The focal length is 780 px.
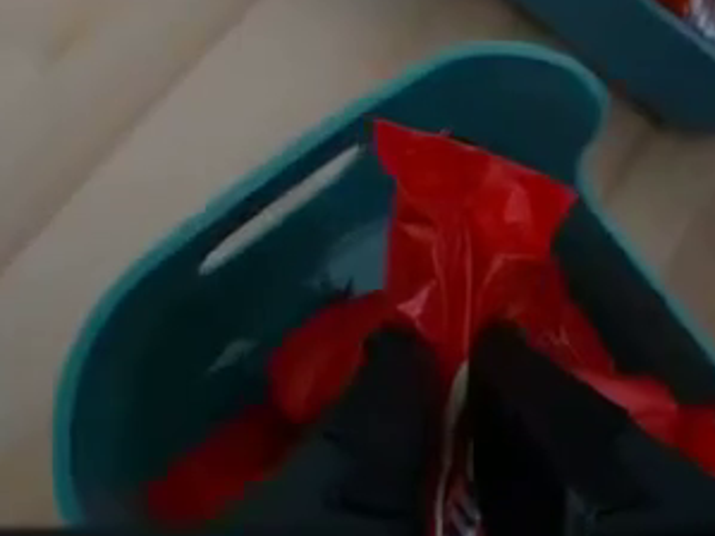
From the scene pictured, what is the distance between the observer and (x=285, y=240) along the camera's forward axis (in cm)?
14.8

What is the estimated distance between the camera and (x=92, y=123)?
0.532 ft

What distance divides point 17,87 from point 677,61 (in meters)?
0.142

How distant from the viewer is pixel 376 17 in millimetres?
184

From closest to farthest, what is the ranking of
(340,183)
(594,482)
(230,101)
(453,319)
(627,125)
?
(594,482)
(453,319)
(340,183)
(230,101)
(627,125)

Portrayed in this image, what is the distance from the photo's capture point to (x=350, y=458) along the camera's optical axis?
6.9cm

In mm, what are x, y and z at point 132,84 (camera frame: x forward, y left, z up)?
(166, 49, 40)

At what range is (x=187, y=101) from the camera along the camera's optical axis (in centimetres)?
16.8

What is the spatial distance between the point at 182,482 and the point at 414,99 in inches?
2.94

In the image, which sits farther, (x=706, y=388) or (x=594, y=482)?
(x=706, y=388)

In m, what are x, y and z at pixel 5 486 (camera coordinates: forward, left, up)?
(0.146, 0.065, -0.041)

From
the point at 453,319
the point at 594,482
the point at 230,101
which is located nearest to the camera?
the point at 594,482

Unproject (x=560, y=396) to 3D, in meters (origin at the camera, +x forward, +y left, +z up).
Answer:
(0.082, -0.021, -0.013)

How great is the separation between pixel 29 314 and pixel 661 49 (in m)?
0.144

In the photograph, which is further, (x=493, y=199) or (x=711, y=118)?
(x=711, y=118)

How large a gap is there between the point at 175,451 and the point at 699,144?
0.151 m

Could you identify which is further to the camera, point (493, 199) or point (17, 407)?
point (17, 407)

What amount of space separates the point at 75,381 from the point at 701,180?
16.5 centimetres

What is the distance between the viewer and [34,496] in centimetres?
14.7

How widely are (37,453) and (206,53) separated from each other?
90 millimetres

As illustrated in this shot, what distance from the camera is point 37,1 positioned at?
164 millimetres

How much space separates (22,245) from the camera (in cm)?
15.4

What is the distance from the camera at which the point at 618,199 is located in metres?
0.192
